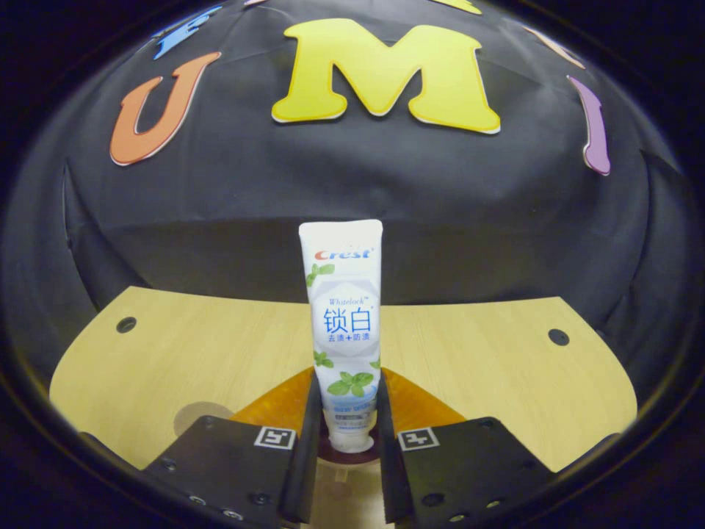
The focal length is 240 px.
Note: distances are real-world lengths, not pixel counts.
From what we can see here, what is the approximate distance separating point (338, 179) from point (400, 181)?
0.099 meters

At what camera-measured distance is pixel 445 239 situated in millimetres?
417

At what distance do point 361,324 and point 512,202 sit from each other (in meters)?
0.442

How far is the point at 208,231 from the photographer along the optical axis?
0.423 metres

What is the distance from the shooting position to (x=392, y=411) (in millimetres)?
82

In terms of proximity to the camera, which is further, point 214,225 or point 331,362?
point 214,225

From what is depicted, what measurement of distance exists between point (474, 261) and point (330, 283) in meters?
0.416

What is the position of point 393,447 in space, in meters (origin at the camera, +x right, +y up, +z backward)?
(0.016, -0.072, -0.061)

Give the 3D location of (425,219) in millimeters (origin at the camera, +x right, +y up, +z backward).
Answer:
(125, 90, -396)

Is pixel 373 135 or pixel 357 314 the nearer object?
pixel 357 314

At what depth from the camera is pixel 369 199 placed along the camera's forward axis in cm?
38.5

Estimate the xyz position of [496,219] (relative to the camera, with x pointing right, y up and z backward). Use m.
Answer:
(0.270, 0.103, -0.392)

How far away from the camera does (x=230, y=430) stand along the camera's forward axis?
0.056 metres

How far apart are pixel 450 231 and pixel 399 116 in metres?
0.244

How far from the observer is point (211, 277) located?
473 millimetres

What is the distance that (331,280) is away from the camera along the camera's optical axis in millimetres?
108

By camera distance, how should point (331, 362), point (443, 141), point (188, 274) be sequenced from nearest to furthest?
point (331, 362) → point (443, 141) → point (188, 274)

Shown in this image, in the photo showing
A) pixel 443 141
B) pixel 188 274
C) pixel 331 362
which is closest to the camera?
pixel 331 362

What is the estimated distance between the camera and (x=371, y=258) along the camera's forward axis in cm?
11.0

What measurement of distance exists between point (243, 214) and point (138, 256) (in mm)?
376

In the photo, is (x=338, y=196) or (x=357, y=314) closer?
(x=357, y=314)

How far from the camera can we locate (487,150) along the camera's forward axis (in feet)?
1.112

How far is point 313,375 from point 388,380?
4.0 cm
